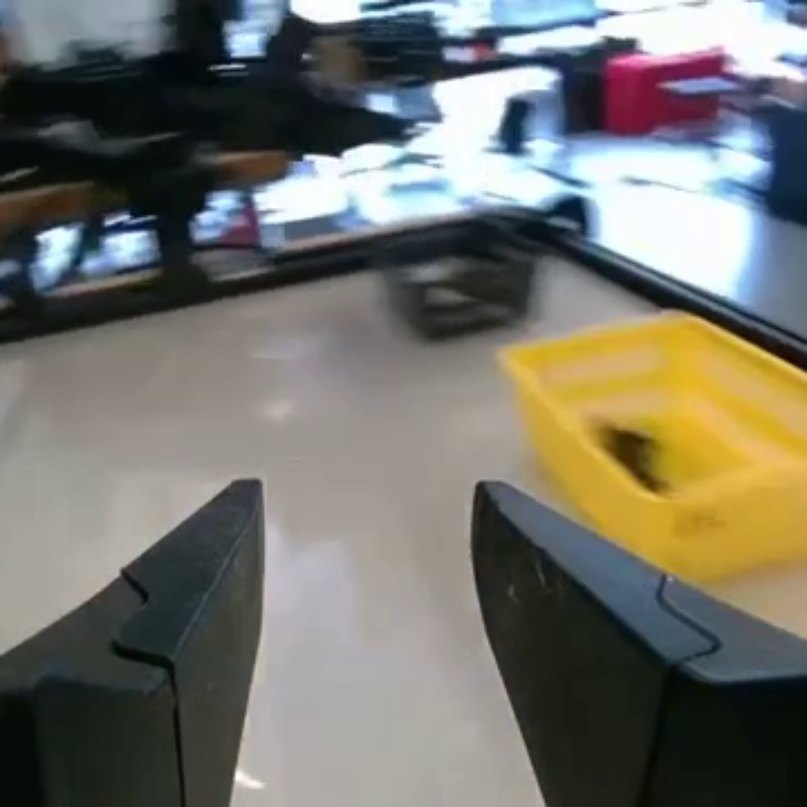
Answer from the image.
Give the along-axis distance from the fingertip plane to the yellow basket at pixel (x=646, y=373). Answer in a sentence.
To be level with the yellow basket at pixel (x=646, y=373), the gripper must still advance 29.7 cm.
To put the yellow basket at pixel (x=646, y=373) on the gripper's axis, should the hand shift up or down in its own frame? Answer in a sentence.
In the tool frame, the vertical direction toward the yellow basket at pixel (x=646, y=373) is down.
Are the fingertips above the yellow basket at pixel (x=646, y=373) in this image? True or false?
False.
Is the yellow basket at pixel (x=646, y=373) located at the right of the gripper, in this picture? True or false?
True.
